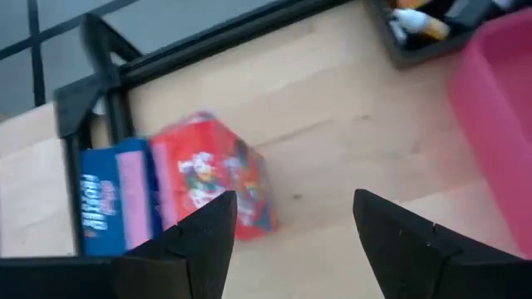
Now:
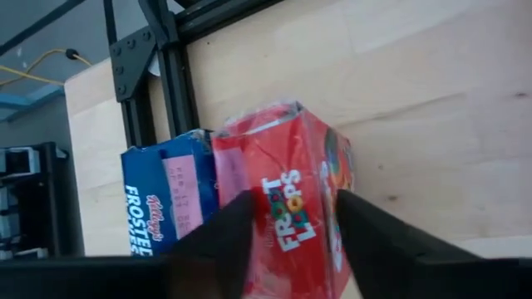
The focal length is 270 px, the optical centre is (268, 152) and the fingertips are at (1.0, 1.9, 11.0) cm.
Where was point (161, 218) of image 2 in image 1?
[112, 197]
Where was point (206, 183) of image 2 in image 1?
[146, 171]
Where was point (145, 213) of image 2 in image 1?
[98, 194]
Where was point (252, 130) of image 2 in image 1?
[179, 126]
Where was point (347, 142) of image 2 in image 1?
[261, 157]
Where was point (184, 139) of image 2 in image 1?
[133, 140]
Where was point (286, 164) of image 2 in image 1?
[200, 149]
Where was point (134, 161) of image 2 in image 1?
[91, 156]
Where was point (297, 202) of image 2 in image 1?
[207, 172]
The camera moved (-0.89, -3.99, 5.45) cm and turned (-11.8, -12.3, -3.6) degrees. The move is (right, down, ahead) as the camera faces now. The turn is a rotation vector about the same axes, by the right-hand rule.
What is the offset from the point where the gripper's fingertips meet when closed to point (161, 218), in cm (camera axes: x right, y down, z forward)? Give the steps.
Same point in image 1: (112, 197)
Lens distortion: small
With the camera's turn undone = (112, 197) rotated by (11.8, 12.3, 3.6) degrees = (182, 132)
Shift in y = 132 − 218 = -86 px
Pixels from centre = 132 − 152 = -20 px
Depth = (focal length × move down − pixels from centre × move ahead) ÷ shift = (270 × (-3.99) − (-20) × 5.45) ÷ (-86) = (-1077.3 − (-109)) ÷ (-86) = -968.3 ÷ (-86) = 11.3 cm
Right of the camera = (x − centre x) × depth ÷ focal length = (161 − 268) × 11.3 ÷ 270 = -4.5 cm
Down from the camera = (y − centre y) × depth ÷ focal length = (218 − 152) × 11.3 ÷ 270 = 2.8 cm
From the fingertips = (right, down, depth) − fingertips = (-4.5, 2.8, 11.3) − (1.0, 1.9, 11.0) = (-5.5, 0.9, 0.3) cm
Between the fingers? no
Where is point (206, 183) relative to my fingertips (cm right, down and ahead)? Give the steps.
Same point in image 1: (146, 171)
Lens distortion: small
With the camera's turn undone = (146, 171) rotated by (11.8, 12.3, 3.6) degrees = (211, 110)
Shift in y = 110 − 183 = -73 px
Pixels from centre = 110 − 152 = -42 px
Depth = (focal length × move down − pixels from centre × move ahead) ÷ shift = (270 × (-3.99) − (-42) × 5.45) ÷ (-73) = (-1077.3 − (-228.9)) ÷ (-73) = -848.4 ÷ (-73) = 11.6 cm
Right of the camera = (x − centre x) × depth ÷ focal length = (206 − 268) × 11.6 ÷ 270 = -2.7 cm
Down from the camera = (y − centre y) × depth ÷ focal length = (183 − 152) × 11.6 ÷ 270 = 1.3 cm
From the fingertips = (right, down, depth) − fingertips = (-2.7, 1.3, 11.6) − (1.0, 1.9, 11.0) = (-3.7, -0.6, 0.6) cm
Between the fingers? maybe
